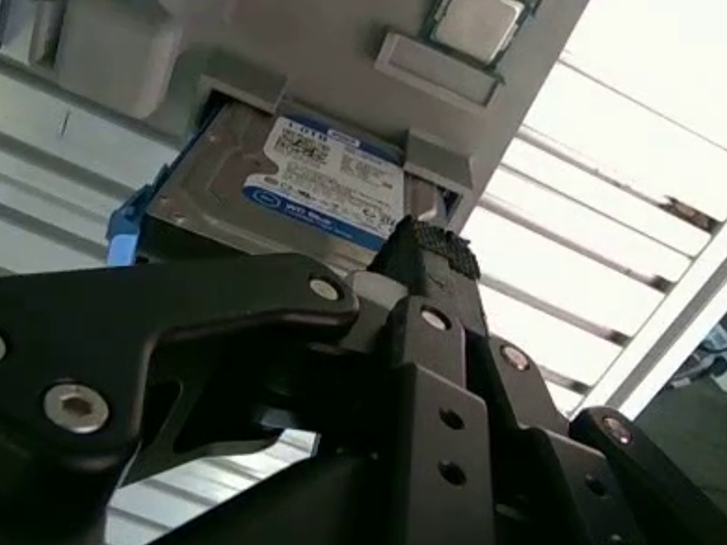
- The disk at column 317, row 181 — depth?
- 0.284 m
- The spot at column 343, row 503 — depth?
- 0.084 m
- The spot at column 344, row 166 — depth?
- 0.308 m
